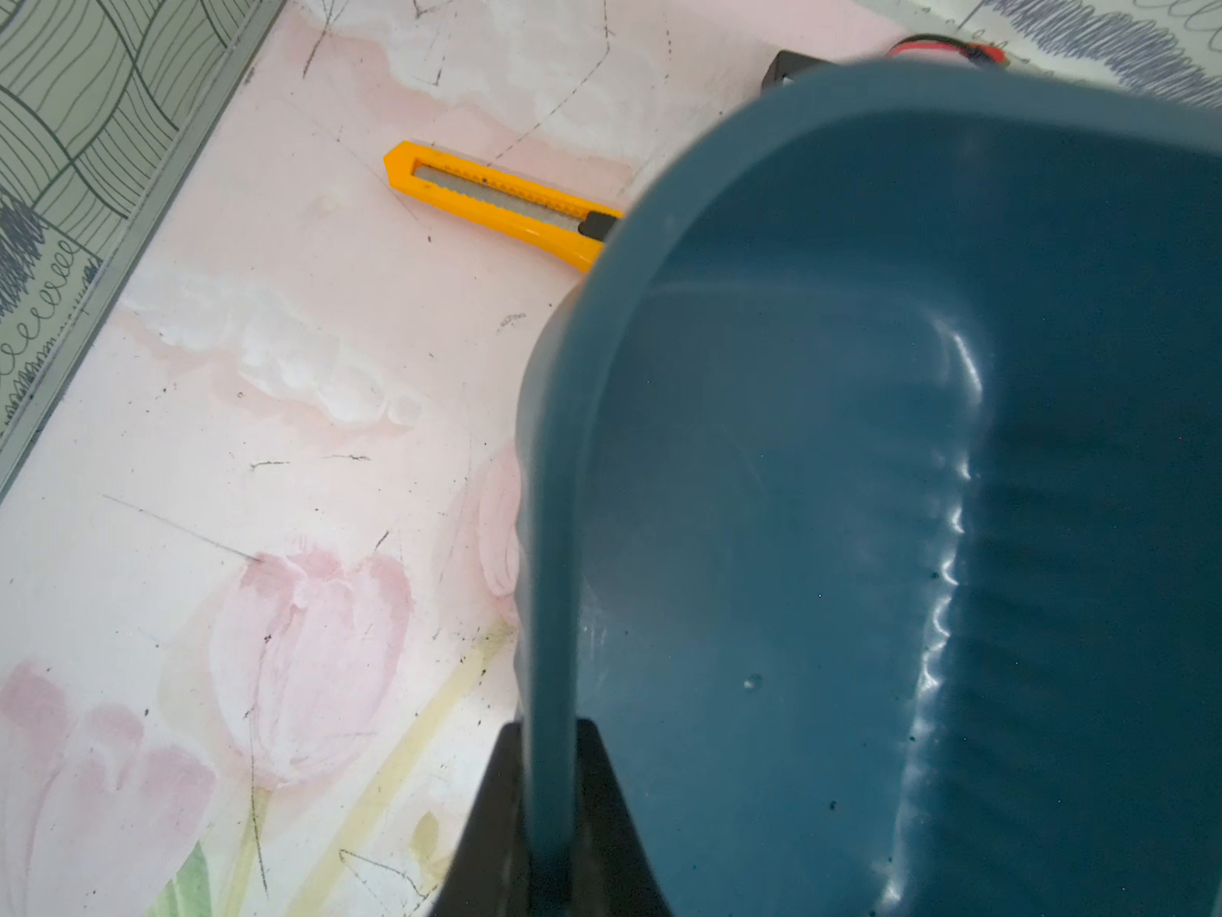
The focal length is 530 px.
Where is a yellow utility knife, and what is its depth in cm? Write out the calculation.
Location: (559, 222)
Edge pixels: (486, 226), (508, 174)
Span in pixels = √((508 − 486)² + (226 − 174)²) = 56 px
Physical span ≈ 2.8 cm
Distance from the camera = focal length × physical span / span in pixels = 530 × 2.8 / 56 = 26.5 cm
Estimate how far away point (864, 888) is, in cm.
17.5
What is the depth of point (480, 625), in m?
0.247
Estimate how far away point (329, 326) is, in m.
0.261
